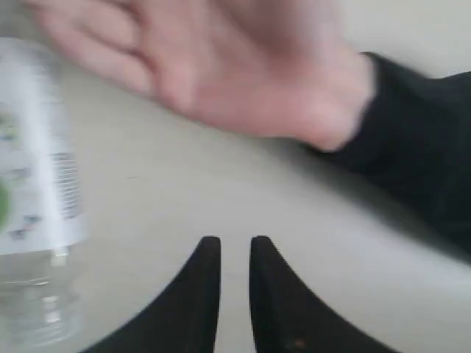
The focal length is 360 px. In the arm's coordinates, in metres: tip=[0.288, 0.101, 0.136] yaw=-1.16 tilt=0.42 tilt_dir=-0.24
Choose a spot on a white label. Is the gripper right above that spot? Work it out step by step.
White label: at (33, 191)
Where the gripper would land: (177, 199)
Offset right in the picture ≈ -0.096 m
Offset up in the picture ≈ 0.007 m
Picture right, in the arm's axes = (cos(yaw), sin(yaw)) = (cos(-1.16), sin(-1.16)) = (0.399, -0.917)
Picture up, in the arm's axes = (-sin(yaw), cos(yaw)) = (0.917, 0.399)
Move = offset right · picture right + offset up · picture up = -0.096 · (0.399, -0.917) + 0.007 · (0.917, 0.399) = (-0.032, 0.091) m
New position = tip + move = (0.288, 0.101) + (-0.032, 0.091) = (0.256, 0.192) m
Length of the move = √((-0.032)² + 0.091²) = 0.096 m
Lined up (within 0.02 m)? 0.096 ≥ 0.02, so no
